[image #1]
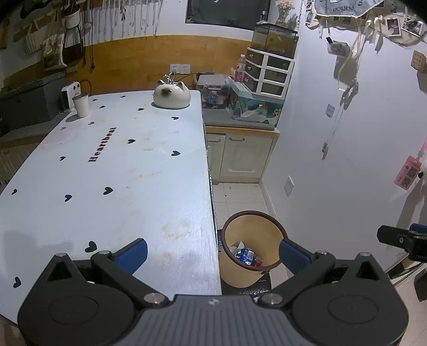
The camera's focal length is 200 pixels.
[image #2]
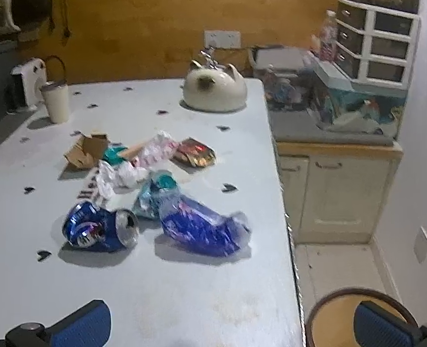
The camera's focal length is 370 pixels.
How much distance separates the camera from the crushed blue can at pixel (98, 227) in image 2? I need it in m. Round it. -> 0.48
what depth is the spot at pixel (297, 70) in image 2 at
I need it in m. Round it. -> 1.39
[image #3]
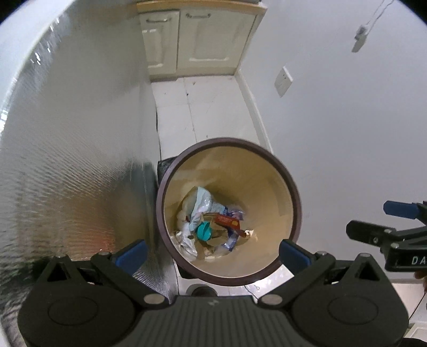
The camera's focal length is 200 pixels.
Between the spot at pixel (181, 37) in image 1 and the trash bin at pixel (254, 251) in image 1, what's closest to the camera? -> trash bin at pixel (254, 251) in image 1
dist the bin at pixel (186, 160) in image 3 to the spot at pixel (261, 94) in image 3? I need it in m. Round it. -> 0.70
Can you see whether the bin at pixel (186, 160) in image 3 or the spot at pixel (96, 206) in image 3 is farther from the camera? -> bin at pixel (186, 160) in image 3
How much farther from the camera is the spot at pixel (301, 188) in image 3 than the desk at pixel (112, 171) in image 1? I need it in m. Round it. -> 0.22
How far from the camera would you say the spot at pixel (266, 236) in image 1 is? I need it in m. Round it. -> 0.78
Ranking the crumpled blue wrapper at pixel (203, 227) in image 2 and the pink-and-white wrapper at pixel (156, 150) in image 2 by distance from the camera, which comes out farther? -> pink-and-white wrapper
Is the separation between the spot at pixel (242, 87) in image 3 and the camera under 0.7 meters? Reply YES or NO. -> NO
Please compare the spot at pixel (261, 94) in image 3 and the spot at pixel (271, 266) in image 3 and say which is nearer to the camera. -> spot at pixel (271, 266) in image 3
